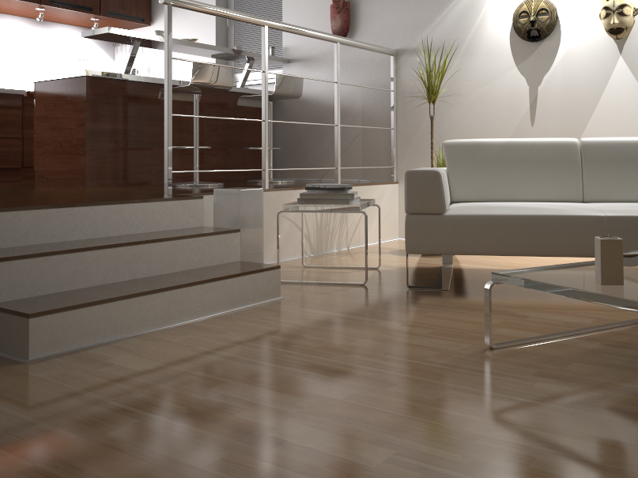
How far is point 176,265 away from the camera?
3.03 metres

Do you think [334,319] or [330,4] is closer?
[334,319]

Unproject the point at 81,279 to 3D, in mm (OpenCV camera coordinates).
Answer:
(-888, 146, 2663)

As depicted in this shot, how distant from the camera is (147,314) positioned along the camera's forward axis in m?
2.61

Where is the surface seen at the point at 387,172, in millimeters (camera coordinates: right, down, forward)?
(546, -526, 5468)

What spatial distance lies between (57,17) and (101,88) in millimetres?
2484

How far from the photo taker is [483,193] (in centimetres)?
371

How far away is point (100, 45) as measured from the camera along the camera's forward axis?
7.29 meters

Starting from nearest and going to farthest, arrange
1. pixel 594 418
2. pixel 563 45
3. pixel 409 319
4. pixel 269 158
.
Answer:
pixel 594 418 < pixel 409 319 < pixel 563 45 < pixel 269 158

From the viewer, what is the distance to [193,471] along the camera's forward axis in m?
1.48

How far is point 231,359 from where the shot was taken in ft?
7.42

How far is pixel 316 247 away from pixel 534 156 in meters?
1.59

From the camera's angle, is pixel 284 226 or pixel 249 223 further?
pixel 284 226

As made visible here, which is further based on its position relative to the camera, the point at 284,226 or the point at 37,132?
the point at 37,132

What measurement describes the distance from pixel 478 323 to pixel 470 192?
1.20 m

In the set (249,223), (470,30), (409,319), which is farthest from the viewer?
(470,30)

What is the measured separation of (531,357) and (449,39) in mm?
3358

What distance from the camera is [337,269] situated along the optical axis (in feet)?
13.2

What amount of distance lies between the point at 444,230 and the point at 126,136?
105 inches

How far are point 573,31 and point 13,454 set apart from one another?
13.7 feet

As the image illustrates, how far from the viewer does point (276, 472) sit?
4.81 feet

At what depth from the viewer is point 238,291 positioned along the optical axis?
9.77 feet

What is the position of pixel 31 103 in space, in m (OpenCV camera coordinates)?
(-2.55, -1.20, 6.10)
